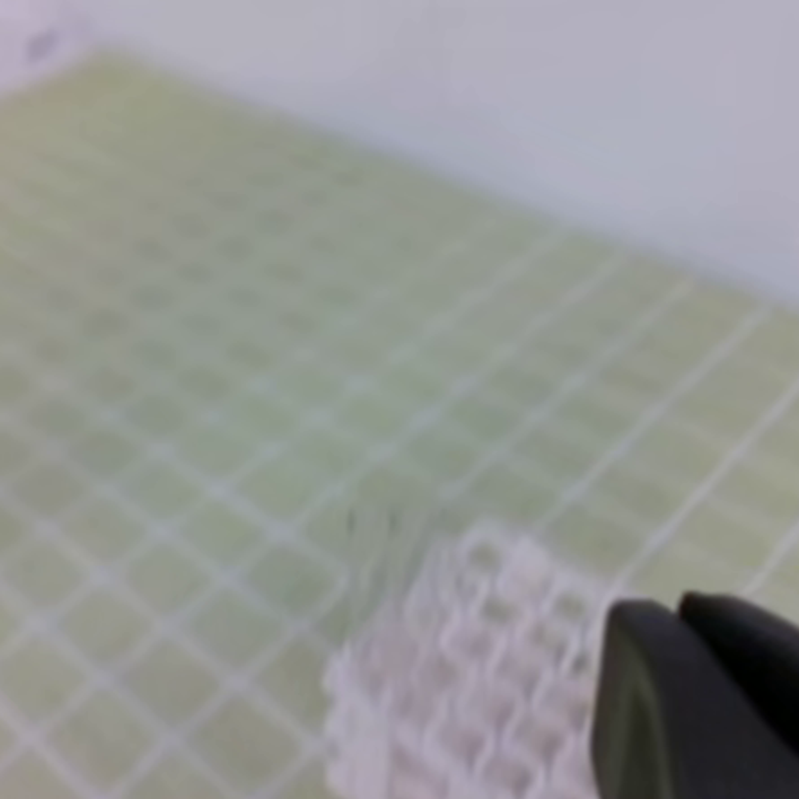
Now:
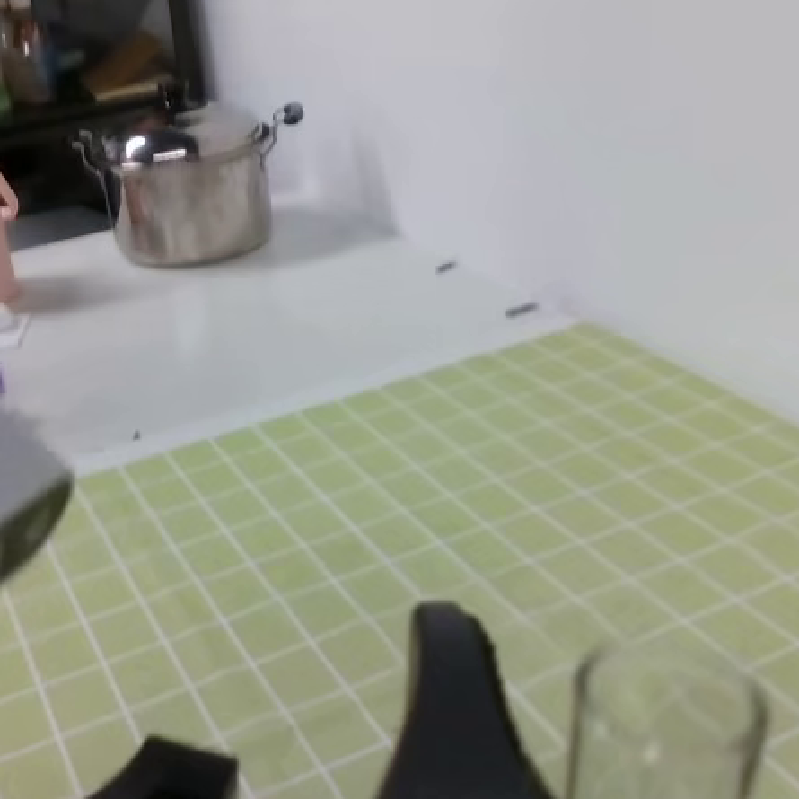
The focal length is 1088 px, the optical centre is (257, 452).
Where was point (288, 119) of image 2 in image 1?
out of view
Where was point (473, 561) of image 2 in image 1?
[19, 292]
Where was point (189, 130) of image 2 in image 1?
out of view
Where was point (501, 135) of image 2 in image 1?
out of view
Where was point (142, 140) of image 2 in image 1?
out of view
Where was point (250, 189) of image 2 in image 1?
out of view
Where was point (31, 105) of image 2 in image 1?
out of view
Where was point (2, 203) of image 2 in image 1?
out of view
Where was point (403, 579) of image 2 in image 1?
out of view
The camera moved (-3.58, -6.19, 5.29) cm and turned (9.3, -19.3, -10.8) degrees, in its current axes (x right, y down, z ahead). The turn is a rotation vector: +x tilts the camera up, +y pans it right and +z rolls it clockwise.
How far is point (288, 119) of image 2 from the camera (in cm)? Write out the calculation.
Same point in image 1: out of view, so can't triangulate
Depth by eye ≈ 135.5 cm
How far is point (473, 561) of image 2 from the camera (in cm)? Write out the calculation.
Same point in image 1: (19, 292)
Lens distortion: small
With the camera's turn undone = (19, 292) rotated by (-9.3, 19.3, 10.8) degrees = (406, 465)
Shift in y = 465 − 561 = -96 px
Pixels from centre = 465 − 452 = 13 px
Depth = (focal length × move down − pixels from centre × move ahead) / shift = (1088 × (-6.19) − 13 × 5.29) / (-96) = (-6734.72 − 68.77) / (-96) = -6803.49 / (-96) = 70.9 cm
